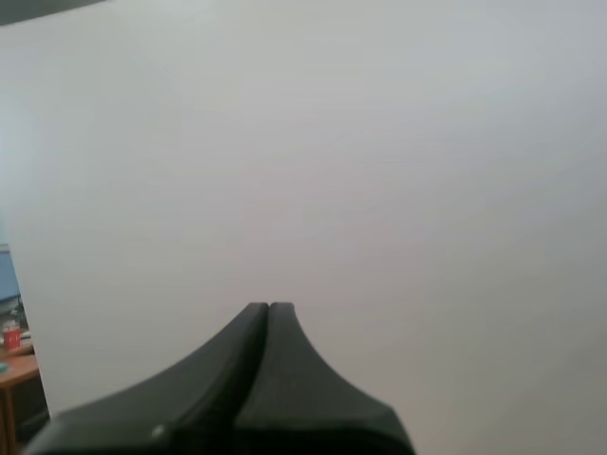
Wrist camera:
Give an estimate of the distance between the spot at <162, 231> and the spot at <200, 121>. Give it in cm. 15.6 centimetres
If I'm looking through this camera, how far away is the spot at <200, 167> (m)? 0.486 metres
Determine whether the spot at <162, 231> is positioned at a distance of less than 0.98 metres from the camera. yes
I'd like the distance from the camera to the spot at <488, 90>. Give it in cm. 42.4 centimetres
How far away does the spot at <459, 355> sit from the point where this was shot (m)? 0.452 metres
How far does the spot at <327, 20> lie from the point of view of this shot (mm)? 453 millimetres
